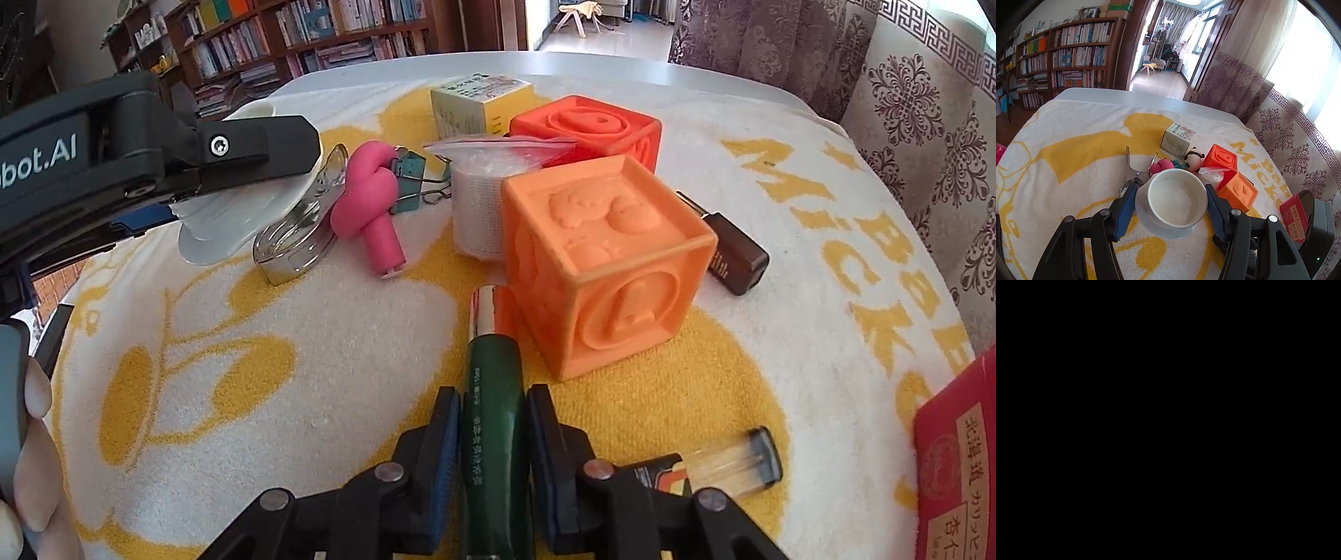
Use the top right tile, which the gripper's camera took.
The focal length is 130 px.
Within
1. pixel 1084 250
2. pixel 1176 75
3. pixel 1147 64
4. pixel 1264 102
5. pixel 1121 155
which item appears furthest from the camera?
pixel 1176 75

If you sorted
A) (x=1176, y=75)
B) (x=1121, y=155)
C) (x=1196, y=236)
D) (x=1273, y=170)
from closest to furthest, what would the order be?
(x=1196, y=236), (x=1121, y=155), (x=1273, y=170), (x=1176, y=75)

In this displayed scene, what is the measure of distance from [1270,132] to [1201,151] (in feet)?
1.703

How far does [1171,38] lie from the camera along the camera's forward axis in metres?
2.895

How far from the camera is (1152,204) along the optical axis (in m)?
0.096

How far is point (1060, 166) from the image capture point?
6.36 inches

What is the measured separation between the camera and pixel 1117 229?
0.219 ft

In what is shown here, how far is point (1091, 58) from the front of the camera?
869 millimetres

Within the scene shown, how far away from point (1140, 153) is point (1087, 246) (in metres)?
0.181

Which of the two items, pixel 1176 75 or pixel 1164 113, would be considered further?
pixel 1176 75

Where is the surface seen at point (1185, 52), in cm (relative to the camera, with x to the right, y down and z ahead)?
(33.9, -234.2, 249.0)

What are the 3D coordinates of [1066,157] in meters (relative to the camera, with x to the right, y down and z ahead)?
(-0.181, 0.011, 0.178)

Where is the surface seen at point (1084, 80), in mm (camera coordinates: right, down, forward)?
(-889, -738, 1011)

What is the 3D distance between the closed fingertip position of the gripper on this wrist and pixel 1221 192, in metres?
0.091

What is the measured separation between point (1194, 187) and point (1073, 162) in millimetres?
195

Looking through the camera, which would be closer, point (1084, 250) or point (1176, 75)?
point (1084, 250)

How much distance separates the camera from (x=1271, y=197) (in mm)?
248

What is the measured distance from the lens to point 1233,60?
450mm

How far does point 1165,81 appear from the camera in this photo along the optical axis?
9.741ft

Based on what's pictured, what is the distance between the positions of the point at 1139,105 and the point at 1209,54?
3.714 feet

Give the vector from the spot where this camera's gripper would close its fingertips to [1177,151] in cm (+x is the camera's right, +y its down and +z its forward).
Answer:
(1.4, -3.5, 12.0)

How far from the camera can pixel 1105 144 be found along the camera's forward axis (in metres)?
0.227

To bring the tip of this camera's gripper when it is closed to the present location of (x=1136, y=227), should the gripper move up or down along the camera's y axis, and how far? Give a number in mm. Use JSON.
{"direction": "down", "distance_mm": 62}

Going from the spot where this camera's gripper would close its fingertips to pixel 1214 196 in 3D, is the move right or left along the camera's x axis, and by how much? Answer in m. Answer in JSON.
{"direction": "right", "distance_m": 0.035}

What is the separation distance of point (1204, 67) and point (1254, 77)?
0.791m

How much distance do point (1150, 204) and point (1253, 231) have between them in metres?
0.073

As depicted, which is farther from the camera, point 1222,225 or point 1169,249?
point 1169,249
